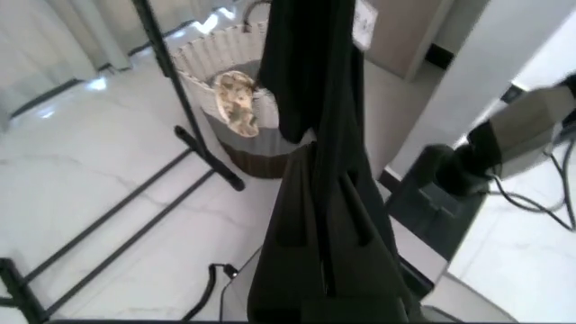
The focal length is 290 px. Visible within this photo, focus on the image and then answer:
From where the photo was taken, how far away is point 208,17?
5.332 feet

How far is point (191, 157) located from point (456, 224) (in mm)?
955

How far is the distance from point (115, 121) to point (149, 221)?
0.528m

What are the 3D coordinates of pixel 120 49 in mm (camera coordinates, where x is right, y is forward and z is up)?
(-766, 1327, 520)

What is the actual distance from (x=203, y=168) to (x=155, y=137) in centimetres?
27.6

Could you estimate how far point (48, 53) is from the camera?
121.9 centimetres

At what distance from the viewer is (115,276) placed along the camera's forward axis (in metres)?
0.936

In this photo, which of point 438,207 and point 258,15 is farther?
point 258,15

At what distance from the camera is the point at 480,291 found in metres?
0.889

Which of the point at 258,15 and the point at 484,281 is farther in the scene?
the point at 258,15

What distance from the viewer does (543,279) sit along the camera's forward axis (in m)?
0.922

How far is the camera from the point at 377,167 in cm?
115.6

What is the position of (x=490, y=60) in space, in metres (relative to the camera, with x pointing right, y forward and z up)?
(0.434, 0.617, 0.219)

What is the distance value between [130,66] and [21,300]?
1042 millimetres

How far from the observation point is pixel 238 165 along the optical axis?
1097 mm

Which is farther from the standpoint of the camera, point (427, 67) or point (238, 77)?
point (427, 67)

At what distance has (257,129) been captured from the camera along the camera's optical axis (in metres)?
0.832

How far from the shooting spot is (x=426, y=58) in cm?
151.1

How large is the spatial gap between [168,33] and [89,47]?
0.405 metres

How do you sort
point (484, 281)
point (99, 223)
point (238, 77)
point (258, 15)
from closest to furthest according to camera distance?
point (238, 77) → point (484, 281) → point (99, 223) → point (258, 15)

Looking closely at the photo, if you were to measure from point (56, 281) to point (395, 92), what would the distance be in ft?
4.990

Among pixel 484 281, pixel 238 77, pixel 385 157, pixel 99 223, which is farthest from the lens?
pixel 385 157

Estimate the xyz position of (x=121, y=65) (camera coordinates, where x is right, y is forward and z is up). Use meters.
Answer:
(-0.793, 1.384, 0.469)
